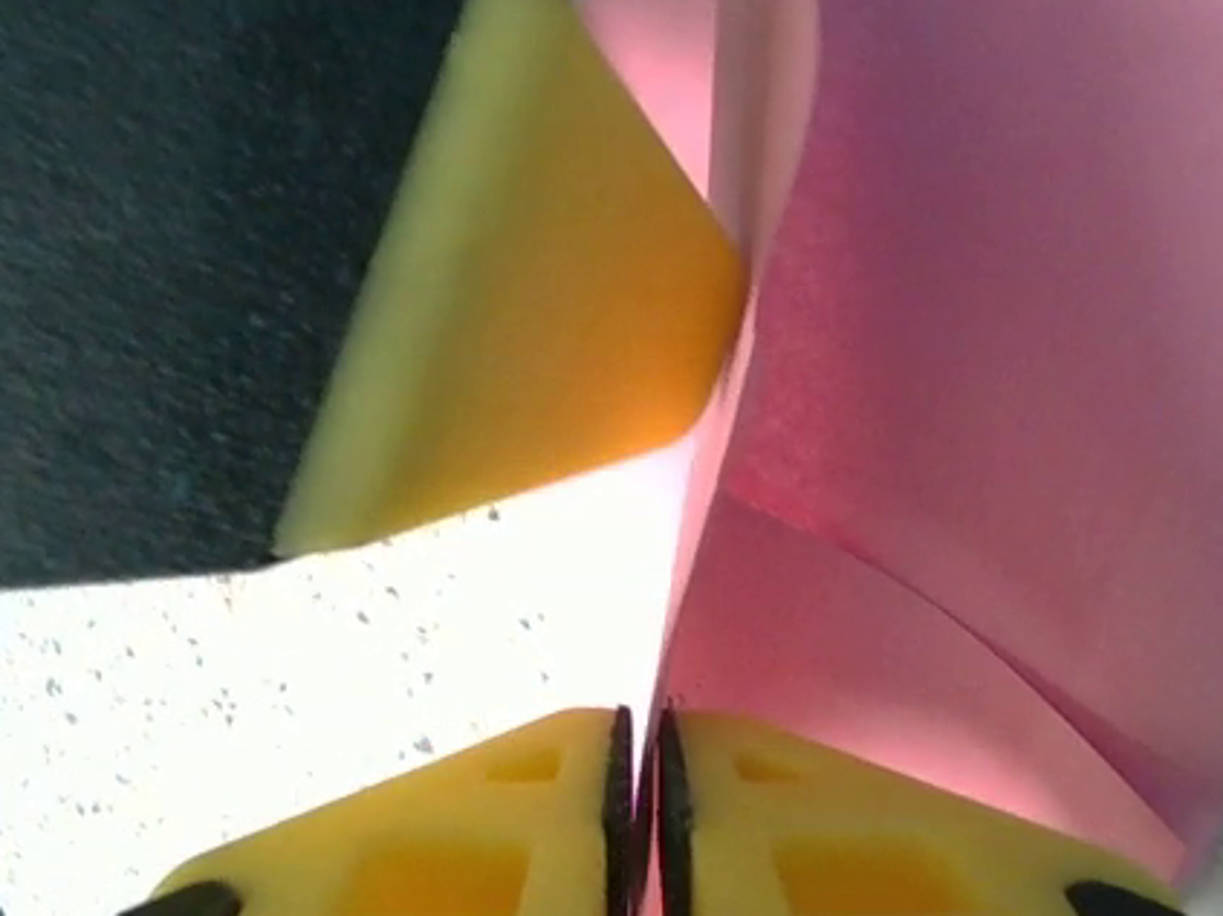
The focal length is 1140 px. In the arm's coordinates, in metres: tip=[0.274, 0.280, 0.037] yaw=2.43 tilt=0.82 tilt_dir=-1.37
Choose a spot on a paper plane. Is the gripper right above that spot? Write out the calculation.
Paper plane: pixel (1091, 215)
Going straight down, the gripper lands at: (828, 684)
Error right in the picture ≈ 0.027 m
Error up in the picture ≈ 0.045 m
Picture right, in the arm's axes = (cos(yaw), sin(yaw)) = (cos(2.43), sin(2.43)) = (-0.757, 0.653)
Picture up, in the arm's axes = (-sin(yaw), cos(yaw)) = (-0.653, -0.757)
Move = error right * picture right + error up * picture up = 0.027 * (-0.757, 0.653) + 0.045 * (-0.653, -0.757) = (-0.050, -0.016) m
New position = tip + move = (0.274, 0.280) + (-0.050, -0.016) = (0.224, 0.264) m
Distance to move = sqrt((-0.050)^2 + (-0.016)^2) = 0.052 m
Lined up (within 0.02 m)? 0.052 >= 0.02, so no
